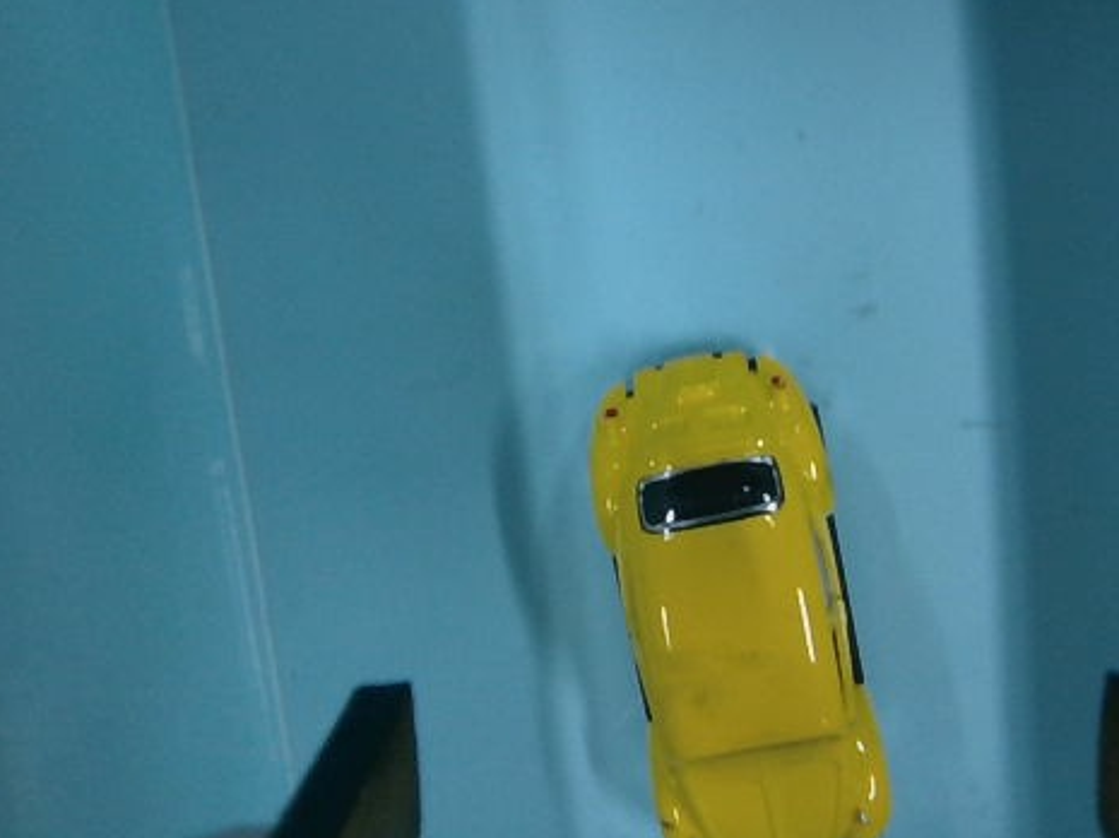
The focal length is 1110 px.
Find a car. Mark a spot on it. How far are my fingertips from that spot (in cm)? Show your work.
Where the fingertips would meet: at (754, 709), depth ≈ 16.0 cm
Car: at (708, 468), depth ≈ 20.6 cm
Forward = object depth - fingertip depth = 20.6 - 16.0 = 4.6 cm
Right of the fingertips ≈ -0.5 cm
Down from the fingertips ≈ -2.7 cm
Distance = √(forward² + right² + down²) = √(4.6² + (-0.5)² + (-2.7)²) = 5.4 cm
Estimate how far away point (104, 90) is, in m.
0.201
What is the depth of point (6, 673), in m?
0.161
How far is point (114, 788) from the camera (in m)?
0.185
